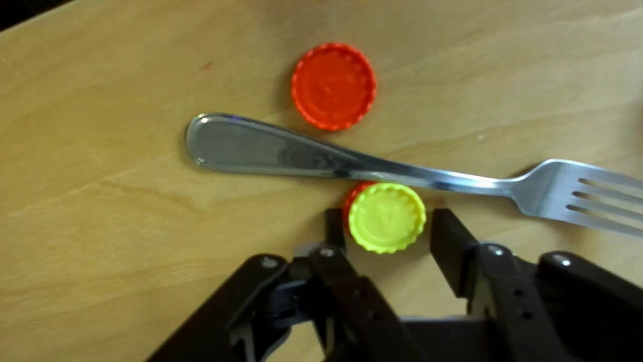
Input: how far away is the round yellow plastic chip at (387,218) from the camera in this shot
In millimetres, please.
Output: 162 mm
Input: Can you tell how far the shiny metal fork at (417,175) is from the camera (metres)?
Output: 0.154 m
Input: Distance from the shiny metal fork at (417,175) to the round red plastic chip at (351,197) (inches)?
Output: 1.1 in
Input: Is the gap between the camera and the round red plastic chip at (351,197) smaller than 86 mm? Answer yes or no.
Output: no
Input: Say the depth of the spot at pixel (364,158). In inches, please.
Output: 6.0 in
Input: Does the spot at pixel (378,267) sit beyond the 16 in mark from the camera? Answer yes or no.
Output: no
